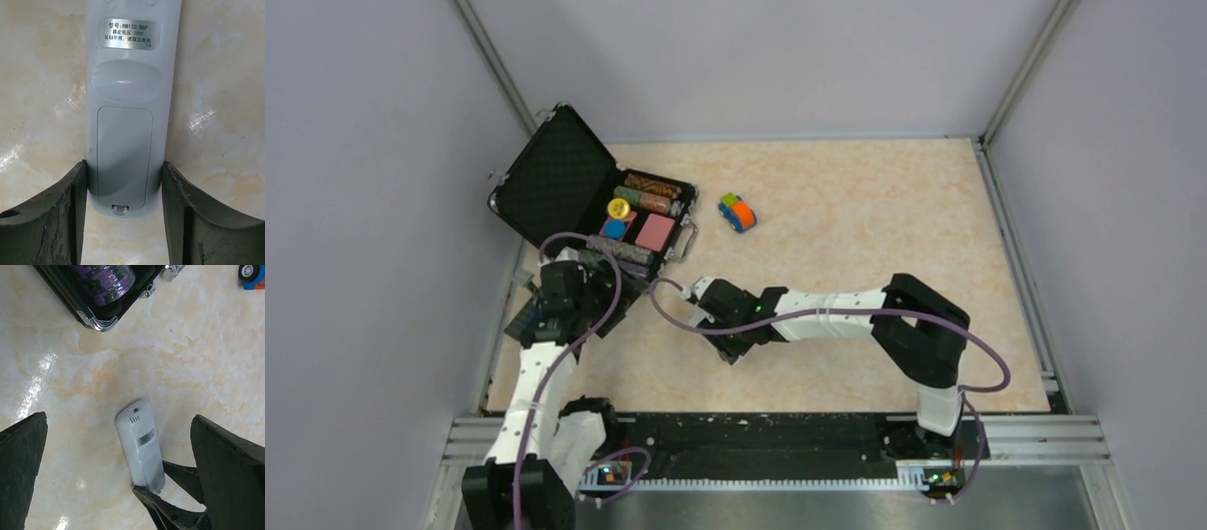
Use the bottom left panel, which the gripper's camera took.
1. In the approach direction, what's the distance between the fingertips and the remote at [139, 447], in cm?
Approximately 5 cm.
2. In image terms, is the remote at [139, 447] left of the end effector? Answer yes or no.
no
